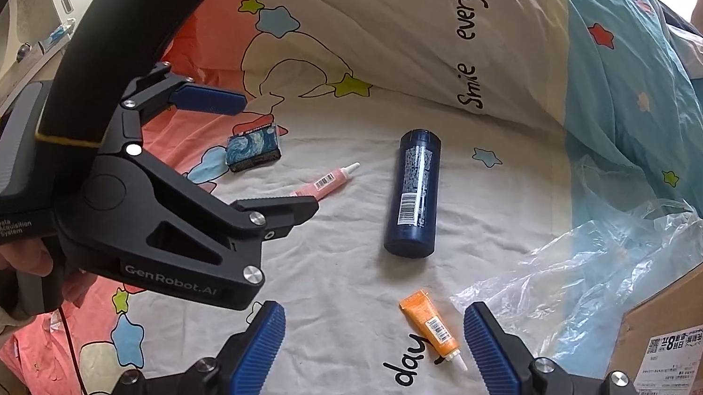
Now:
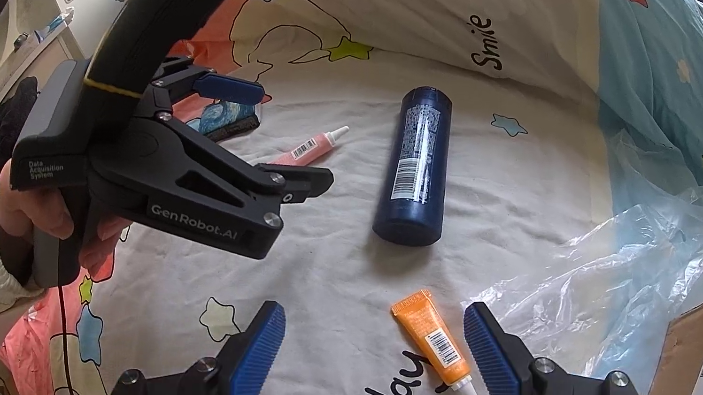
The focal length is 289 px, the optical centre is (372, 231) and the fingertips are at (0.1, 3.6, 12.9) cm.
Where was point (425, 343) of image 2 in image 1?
[425, 327]
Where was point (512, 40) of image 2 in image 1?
[492, 84]
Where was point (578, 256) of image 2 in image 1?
[538, 262]
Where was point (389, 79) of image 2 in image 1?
[388, 117]
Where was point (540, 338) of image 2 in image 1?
[505, 319]
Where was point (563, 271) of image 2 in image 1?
[526, 274]
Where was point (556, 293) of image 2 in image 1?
[518, 289]
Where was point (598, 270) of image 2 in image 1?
[552, 272]
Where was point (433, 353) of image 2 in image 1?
[431, 335]
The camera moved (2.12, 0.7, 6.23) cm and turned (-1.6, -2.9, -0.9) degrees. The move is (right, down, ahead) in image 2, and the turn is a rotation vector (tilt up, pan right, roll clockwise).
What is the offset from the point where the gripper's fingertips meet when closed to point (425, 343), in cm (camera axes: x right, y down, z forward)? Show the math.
Match in image 1: (425, 327)
Lens distortion: small
Corrected for the turn = (425, 327) rotated by (1.6, 2.9, 0.9) degrees = (438, 320)
Shift in y = 320 - 343 = -23 px
Pixels from centre = 320 - 231 = 89 px
Depth = (focal length · move down - pixels from centre · move ahead) / shift = (289 · 0.7 - 89 · 6.23) / (-23) = (202.3 - 554.47) / (-23) = -352.17 / (-23) = 15.3 cm
Right of the camera ≈ 2.9 cm
Down from the camera ≈ 6.3 cm
From the fingertips = (right, down, depth) - fingertips = (2.9, 6.3, 15.3) - (0.1, 3.6, 12.9) = (2.8, 2.7, 2.4) cm
Would the fingertips close on that exact spot? no
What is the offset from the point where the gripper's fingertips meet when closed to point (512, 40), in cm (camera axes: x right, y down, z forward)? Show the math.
Match in image 1: (492, 84)
Lens distortion: too large to triangulate
Estimated depth ≈ 20.8 cm
Right of the camera ≈ 13.4 cm
Down from the camera ≈ -18.4 cm
From the fingertips = (right, down, depth) - fingertips = (13.4, -18.4, 20.8) - (0.1, 3.6, 12.9) = (13.3, -22.0, 7.9) cm
Would the fingertips close on that exact spot? no
